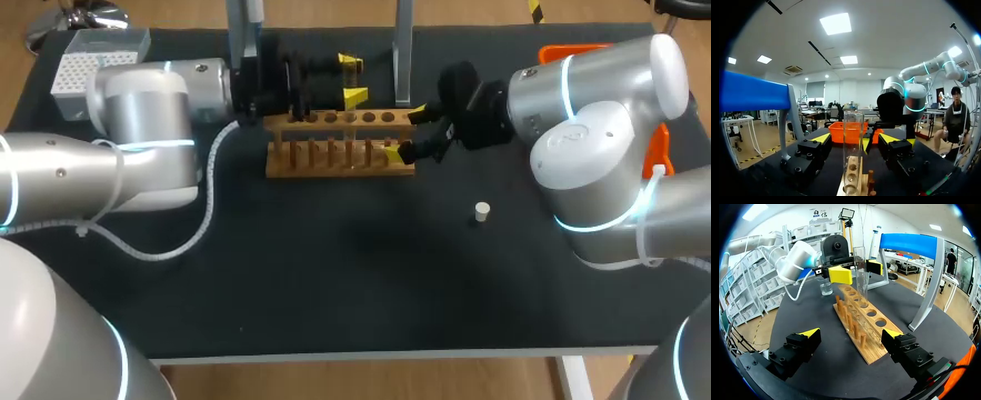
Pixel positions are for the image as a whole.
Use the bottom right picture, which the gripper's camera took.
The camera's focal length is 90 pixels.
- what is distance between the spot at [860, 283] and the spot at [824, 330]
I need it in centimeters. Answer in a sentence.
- Between the spot at [860, 283] and the spot at [824, 330], the distance is 18 centimeters.
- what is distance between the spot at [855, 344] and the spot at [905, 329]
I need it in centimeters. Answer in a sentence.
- Between the spot at [855, 344] and the spot at [905, 329], the distance is 16 centimeters.
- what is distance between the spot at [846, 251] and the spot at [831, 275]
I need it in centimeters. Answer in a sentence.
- Between the spot at [846, 251] and the spot at [831, 275], the distance is 11 centimeters.
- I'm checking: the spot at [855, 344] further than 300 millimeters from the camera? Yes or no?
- No.
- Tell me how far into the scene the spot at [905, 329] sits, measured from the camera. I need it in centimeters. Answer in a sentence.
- The spot at [905, 329] appears at a camera distance of 21 centimeters.
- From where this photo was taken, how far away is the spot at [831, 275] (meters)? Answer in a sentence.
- Looking through the camera, the spot at [831, 275] is about 0.14 meters away.
